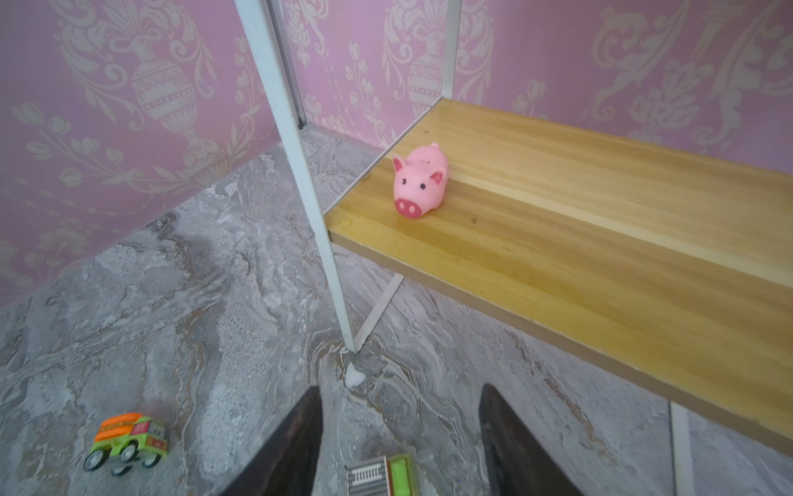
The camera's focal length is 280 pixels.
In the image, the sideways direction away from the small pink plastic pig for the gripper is left.
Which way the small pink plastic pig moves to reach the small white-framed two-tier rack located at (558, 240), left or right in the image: right.
